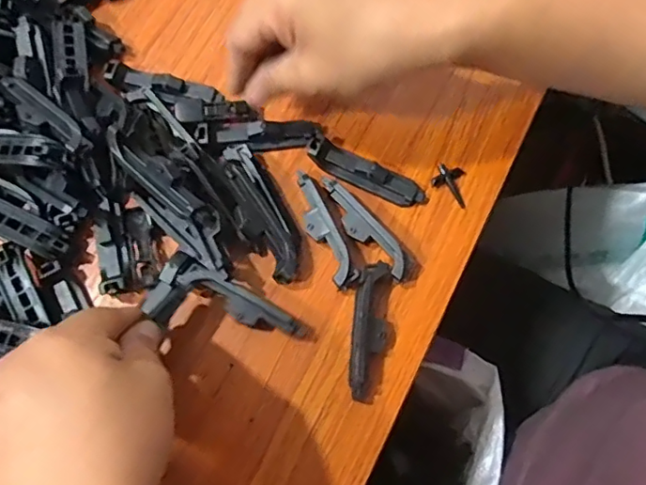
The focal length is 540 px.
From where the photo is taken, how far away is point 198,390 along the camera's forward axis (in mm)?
301

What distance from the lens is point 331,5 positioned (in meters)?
0.25

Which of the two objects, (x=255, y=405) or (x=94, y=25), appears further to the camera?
(x=94, y=25)

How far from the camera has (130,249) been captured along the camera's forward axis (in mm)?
320

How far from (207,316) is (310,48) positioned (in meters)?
0.16

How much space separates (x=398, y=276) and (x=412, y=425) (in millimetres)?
271

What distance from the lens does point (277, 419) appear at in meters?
0.30

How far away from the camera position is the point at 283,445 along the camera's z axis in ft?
0.98

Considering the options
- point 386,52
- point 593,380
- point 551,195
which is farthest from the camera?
point 551,195

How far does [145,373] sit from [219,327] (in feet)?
0.32

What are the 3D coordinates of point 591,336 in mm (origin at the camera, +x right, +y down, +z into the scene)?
(245, 85, 496)

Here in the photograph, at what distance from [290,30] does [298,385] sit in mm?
186

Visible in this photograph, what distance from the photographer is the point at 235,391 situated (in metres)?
0.30

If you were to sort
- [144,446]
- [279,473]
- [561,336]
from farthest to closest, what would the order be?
1. [561,336]
2. [279,473]
3. [144,446]

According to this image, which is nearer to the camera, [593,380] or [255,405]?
[255,405]

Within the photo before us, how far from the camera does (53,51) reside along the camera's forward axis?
33.7 centimetres

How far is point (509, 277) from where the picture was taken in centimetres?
52.9

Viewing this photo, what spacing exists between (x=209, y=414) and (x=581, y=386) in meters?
0.28

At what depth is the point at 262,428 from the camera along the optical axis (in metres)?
0.30

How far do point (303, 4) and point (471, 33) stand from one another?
3.08 inches

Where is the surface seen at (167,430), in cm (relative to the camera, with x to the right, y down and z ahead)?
(-5.9, 7.1, 20.7)

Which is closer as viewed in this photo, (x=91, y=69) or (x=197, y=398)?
(x=197, y=398)

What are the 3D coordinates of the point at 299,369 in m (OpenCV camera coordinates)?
(-0.013, 0.071, 0.304)
